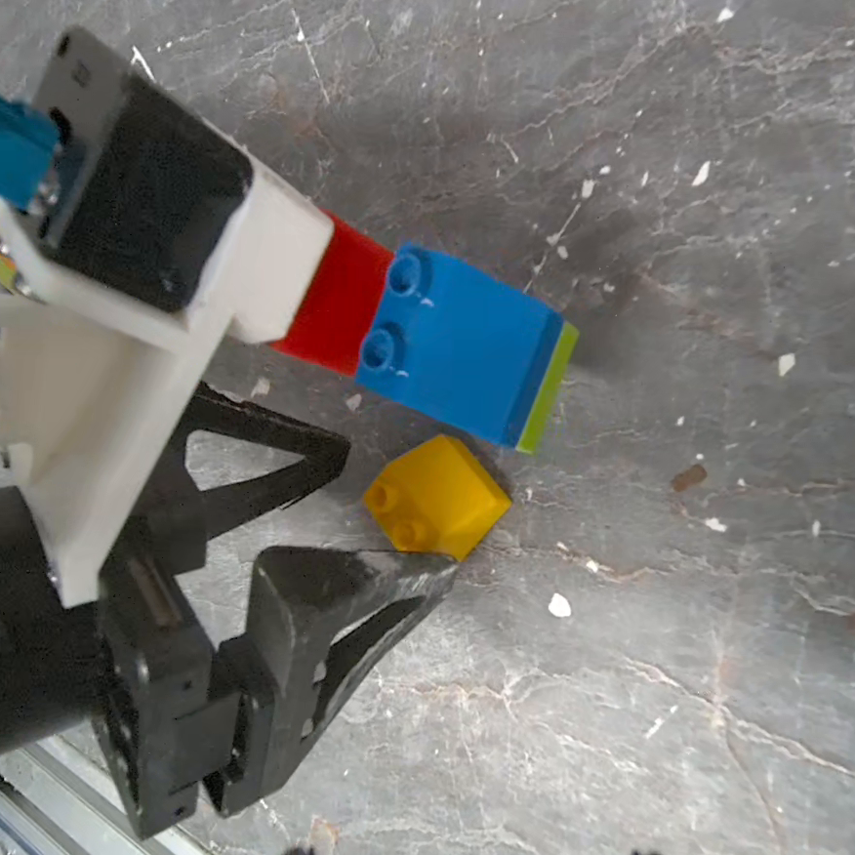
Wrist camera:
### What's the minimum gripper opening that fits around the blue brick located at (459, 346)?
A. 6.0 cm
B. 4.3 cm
B. 4.3 cm

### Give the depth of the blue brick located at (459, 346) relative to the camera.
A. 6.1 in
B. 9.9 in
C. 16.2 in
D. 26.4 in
A. 6.1 in

